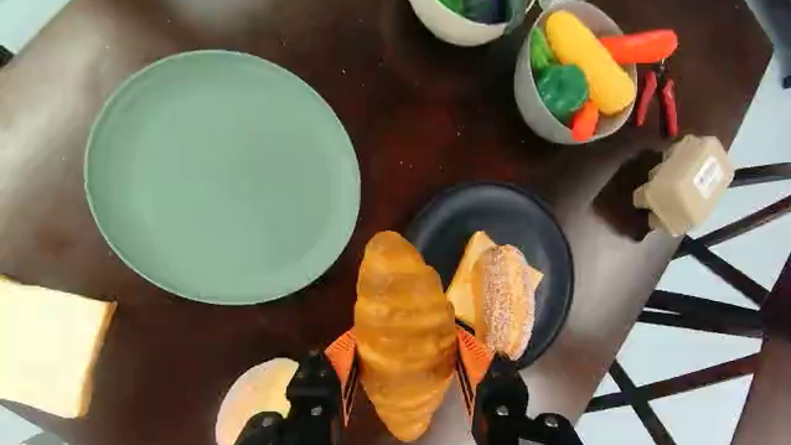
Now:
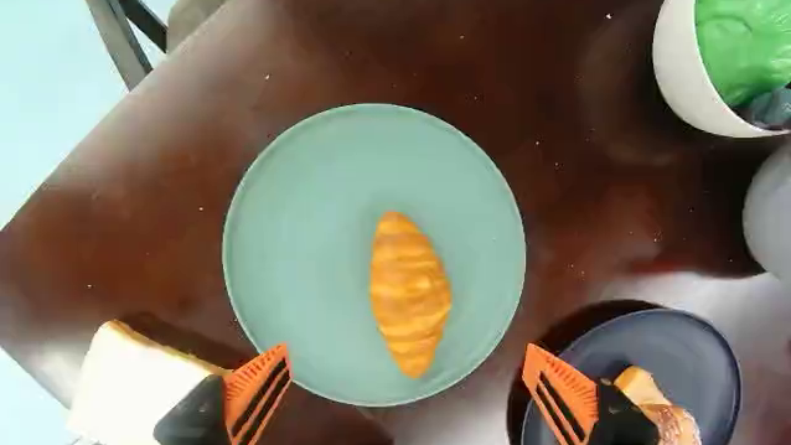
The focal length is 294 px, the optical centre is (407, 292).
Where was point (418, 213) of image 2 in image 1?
[258, 132]
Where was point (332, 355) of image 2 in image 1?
[213, 266]
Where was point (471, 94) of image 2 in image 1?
[281, 42]
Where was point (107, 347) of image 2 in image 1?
out of view
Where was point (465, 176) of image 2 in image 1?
[289, 98]
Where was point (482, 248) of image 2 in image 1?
[319, 152]
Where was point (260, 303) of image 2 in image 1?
[132, 227]
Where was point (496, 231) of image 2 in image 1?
[326, 136]
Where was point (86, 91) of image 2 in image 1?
out of view
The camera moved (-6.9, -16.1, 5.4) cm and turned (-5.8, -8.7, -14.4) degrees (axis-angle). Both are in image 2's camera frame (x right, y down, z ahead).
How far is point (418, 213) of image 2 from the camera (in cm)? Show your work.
Same point in image 1: (258, 132)
Lens distortion: small
Without the rotation = (258, 132) rotated by (5.8, 8.7, 14.4) degrees = (350, 74)
Parallax in y = 74 - 213 = -139 px
Pixels from centre = 74 - 292 = -218 px
Depth = (focal length * move down - pixels from centre * move ahead) / parallax = (294 * (-16.1) - (-218) * 5.4) / (-139) = (-4733.4 - (-1177.2)) / (-139) = -3556.2 / (-139) = 25.6 cm
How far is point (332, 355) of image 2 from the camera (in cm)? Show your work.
Same point in image 1: (213, 266)
Lens distortion: small
Without the rotation = (213, 266) rotated by (5.8, 8.7, 14.4) degrees = (283, 200)
Parallax in y = 200 - 355 = -155 px
Pixels from centre = 200 - 292 = -92 px
Depth = (focal length * move down - pixels from centre * move ahead) / parallax = (294 * (-16.1) - (-92) * 5.4) / (-155) = (-4733.4 - (-496.8)) / (-155) = -4236.6 / (-155) = 27.3 cm
